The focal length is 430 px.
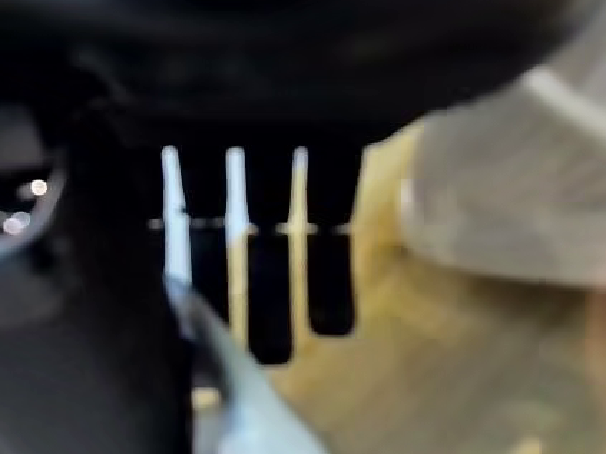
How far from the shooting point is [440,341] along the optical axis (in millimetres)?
156

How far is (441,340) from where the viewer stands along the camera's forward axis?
6.16 inches

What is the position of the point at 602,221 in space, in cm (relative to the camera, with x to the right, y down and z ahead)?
(8.3, -0.1, 12.9)

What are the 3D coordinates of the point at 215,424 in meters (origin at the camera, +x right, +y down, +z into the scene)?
(-0.017, 0.039, 0.083)

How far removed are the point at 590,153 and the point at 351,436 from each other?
0.383ft

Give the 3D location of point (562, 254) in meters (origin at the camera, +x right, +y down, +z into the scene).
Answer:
(0.077, 0.008, 0.136)

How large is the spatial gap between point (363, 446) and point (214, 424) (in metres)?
0.08

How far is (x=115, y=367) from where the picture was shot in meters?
0.07

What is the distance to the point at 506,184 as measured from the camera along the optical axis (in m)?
0.15

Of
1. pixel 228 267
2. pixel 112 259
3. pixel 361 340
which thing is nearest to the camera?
pixel 112 259

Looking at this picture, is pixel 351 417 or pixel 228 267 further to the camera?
pixel 351 417

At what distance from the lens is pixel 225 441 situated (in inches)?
2.84

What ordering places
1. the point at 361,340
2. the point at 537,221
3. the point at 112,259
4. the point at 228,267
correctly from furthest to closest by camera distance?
the point at 361,340 > the point at 537,221 > the point at 228,267 > the point at 112,259

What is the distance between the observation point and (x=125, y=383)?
68 mm

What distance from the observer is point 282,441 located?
0.08 metres

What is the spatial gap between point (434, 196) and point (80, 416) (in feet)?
0.44

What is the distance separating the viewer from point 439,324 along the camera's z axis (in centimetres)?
16.0

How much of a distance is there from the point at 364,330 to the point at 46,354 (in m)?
0.14

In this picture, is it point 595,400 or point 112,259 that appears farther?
point 595,400

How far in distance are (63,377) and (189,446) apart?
0.04 meters

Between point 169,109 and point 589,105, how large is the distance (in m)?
0.14

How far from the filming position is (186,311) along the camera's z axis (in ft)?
0.29
